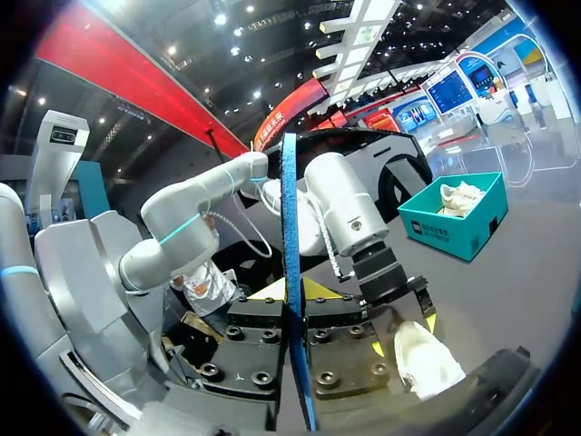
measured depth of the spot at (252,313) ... 0.08 metres.
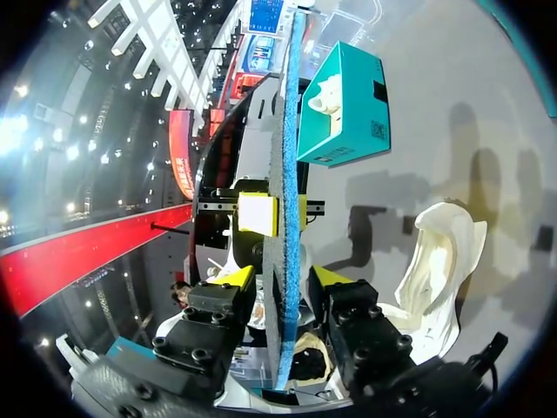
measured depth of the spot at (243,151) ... 2.55 metres.
